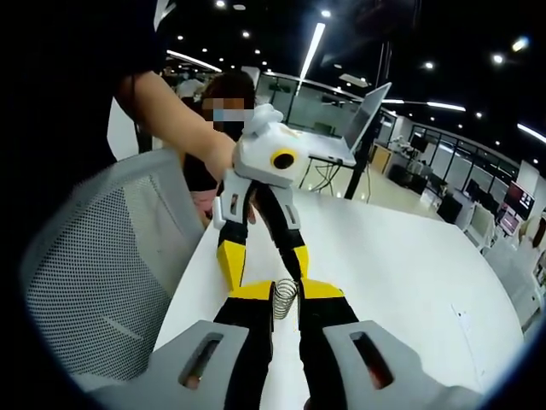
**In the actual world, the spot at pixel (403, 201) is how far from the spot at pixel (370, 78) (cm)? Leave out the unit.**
346.7

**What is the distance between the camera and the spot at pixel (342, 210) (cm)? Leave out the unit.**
53.0

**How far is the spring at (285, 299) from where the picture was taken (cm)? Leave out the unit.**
11.3

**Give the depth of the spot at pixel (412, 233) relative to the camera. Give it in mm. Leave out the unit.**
494

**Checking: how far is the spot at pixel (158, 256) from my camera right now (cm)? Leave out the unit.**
21.3

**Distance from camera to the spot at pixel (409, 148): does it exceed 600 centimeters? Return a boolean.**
False

